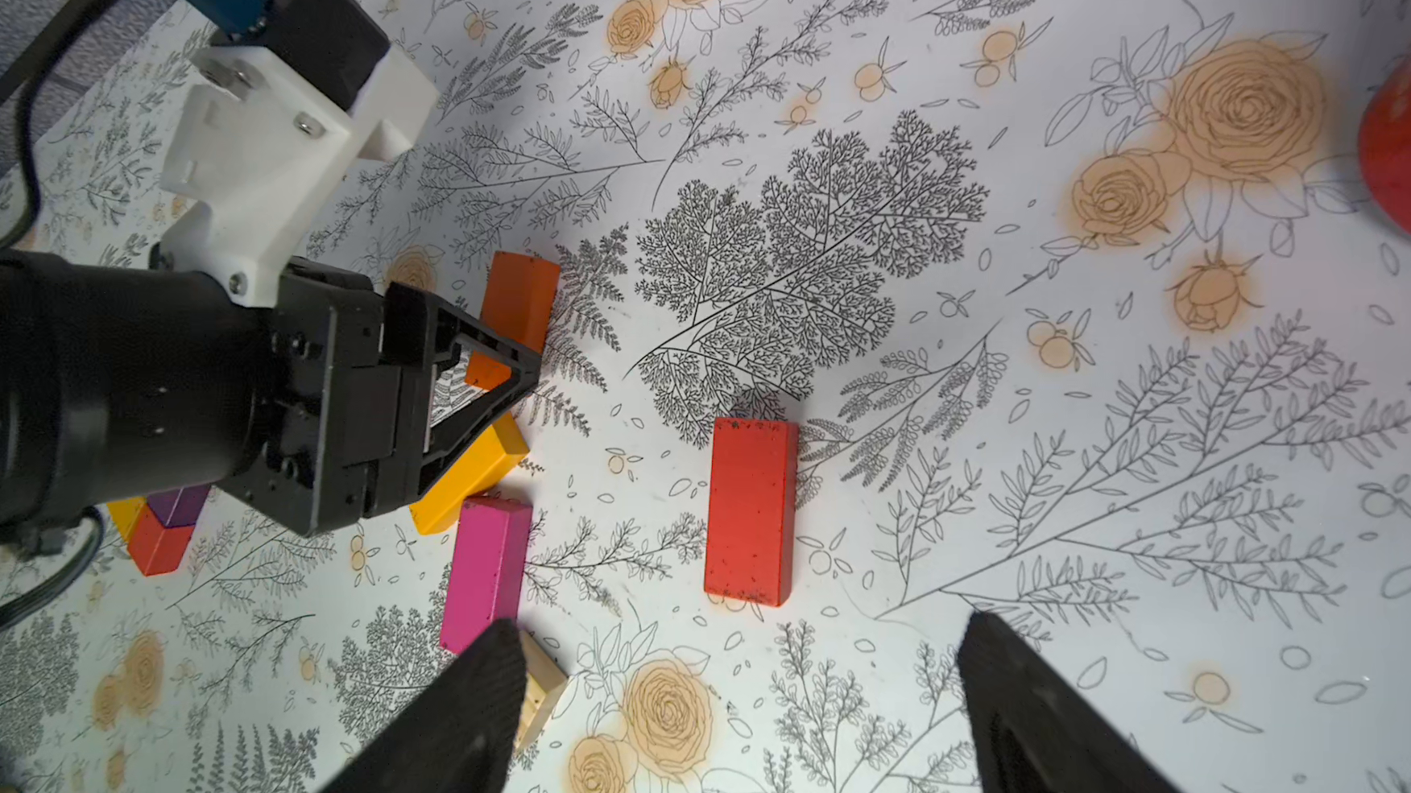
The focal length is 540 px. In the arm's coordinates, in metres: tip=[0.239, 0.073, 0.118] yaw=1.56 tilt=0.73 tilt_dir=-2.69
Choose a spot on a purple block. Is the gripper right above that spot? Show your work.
Purple block: at (180, 506)
Spot straight below the gripper: (853, 542)
Gap right in the picture ≈ -0.399 m
Gap up in the picture ≈ -0.006 m (measured in the arm's xy plane; from this camera angle, the point appears above the landing spot)
Picture right, in the arm's axes = (cos(yaw), sin(yaw)) = (cos(1.56), sin(1.56)) = (0.011, 1.000)
Picture up, in the arm's axes = (-sin(yaw), cos(yaw)) = (-1.000, 0.011)
Move = gap right × picture right + gap up × picture up = -0.399 × (0.011, 1.000) + (-0.006) × (-1.000, 0.011) = (0.002, -0.399) m
Goal = tip + move = (0.239, 0.073) + (0.002, -0.399) = (0.241, -0.326) m
Length of the move = √(0.002² + (-0.399)²) = 0.399 m
Lined up (within 0.02 m)? 0.399 ≥ 0.02, so no
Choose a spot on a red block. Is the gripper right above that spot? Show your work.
Red block: at (755, 446)
Spot straight below the gripper: (853, 542)
Gap right in the picture ≈ -0.031 m
Gap up in the picture ≈ 0.032 m
Picture right, in the arm's axes = (cos(yaw), sin(yaw)) = (cos(1.56), sin(1.56)) = (0.011, 1.000)
Picture up, in the arm's axes = (-sin(yaw), cos(yaw)) = (-1.000, 0.011)
Move = gap right × picture right + gap up × picture up = -0.031 × (0.011, 1.000) + 0.032 × (-1.000, 0.011) = (-0.032, -0.031) m
Goal = tip + move = (0.239, 0.073) + (-0.032, -0.031) = (0.207, 0.042) m
Length of the move = √((-0.032)² + (-0.031)²) = 0.045 m
Lined up (within 0.02 m)? 0.045 ≥ 0.02, so no
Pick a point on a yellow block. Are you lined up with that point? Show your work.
Yellow block: at (498, 449)
Spot straight below the gripper: (853, 542)
Gap right in the picture ≈ -0.153 m
Gap up in the picture ≈ 0.028 m
Picture right, in the arm's axes = (cos(yaw), sin(yaw)) = (cos(1.56), sin(1.56)) = (0.011, 1.000)
Picture up, in the arm's axes = (-sin(yaw), cos(yaw)) = (-1.000, 0.011)
Move = gap right × picture right + gap up × picture up = -0.153 × (0.011, 1.000) + 0.028 × (-1.000, 0.011) = (-0.030, -0.153) m
Goal = tip + move = (0.239, 0.073) + (-0.030, -0.153) = (0.209, -0.080) m
Length of the move = √((-0.030)² + (-0.153)²) = 0.156 m
Lined up (within 0.02 m)? 0.156 ≥ 0.02, so no
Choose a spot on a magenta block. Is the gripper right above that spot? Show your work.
Magenta block: at (498, 520)
Spot straight below the gripper: (853, 542)
Gap right in the picture ≈ -0.150 m
Gap up in the picture ≈ 0.000 m
Picture right, in the arm's axes = (cos(yaw), sin(yaw)) = (cos(1.56), sin(1.56)) = (0.011, 1.000)
Picture up, in the arm's axes = (-sin(yaw), cos(yaw)) = (-1.000, 0.011)
Move = gap right × picture right + gap up × picture up = -0.150 × (0.011, 1.000) + 0.000 × (-1.000, 0.011) = (-0.002, -0.150) m
Goal = tip + move = (0.239, 0.073) + (-0.002, -0.150) = (0.237, -0.077) m
Length of the move = √((-0.002)² + (-0.150)²) = 0.150 m
Lined up (within 0.02 m)? 0.150 ≥ 0.02, so no
